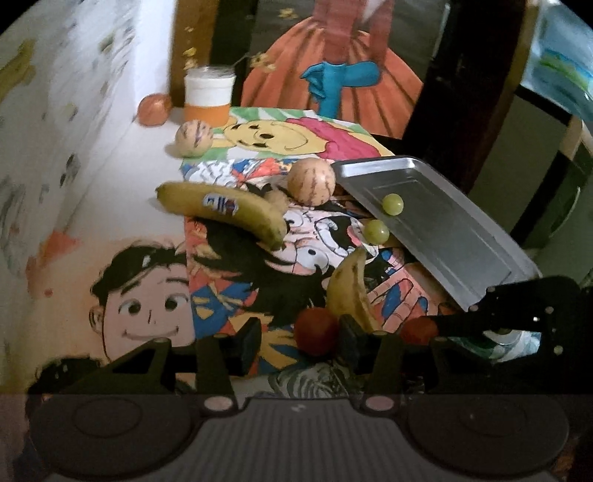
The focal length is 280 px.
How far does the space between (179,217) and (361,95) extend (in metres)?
0.762

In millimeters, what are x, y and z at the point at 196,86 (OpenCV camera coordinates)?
(-161, -268, 351)

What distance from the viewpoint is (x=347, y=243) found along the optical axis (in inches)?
10.48

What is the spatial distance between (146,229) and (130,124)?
31.1 centimetres

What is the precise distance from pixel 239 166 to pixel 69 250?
217mm

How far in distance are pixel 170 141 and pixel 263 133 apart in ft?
0.524

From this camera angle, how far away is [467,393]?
0.053 metres

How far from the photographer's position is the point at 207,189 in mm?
232

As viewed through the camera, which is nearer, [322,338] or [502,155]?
[322,338]

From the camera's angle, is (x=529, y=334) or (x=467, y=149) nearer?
(x=529, y=334)

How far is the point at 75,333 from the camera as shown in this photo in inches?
5.33

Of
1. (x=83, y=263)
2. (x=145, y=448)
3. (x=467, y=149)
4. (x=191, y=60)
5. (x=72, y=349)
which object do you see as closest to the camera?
(x=145, y=448)

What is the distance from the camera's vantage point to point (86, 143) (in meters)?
0.187

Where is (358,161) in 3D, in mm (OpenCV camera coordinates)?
(83, -135, 365)

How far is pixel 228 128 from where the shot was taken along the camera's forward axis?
43.3 centimetres

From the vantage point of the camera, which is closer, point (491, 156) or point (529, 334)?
point (529, 334)

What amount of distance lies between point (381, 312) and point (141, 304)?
18.1 cm

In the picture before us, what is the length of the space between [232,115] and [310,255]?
382mm

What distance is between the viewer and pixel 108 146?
0.297m

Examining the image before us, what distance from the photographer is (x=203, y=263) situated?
0.209 meters

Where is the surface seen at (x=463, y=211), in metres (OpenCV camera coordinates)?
(0.247, -0.069, 0.357)

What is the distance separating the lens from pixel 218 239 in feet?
0.760

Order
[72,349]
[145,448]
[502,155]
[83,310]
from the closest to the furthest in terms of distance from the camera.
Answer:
[145,448]
[72,349]
[83,310]
[502,155]
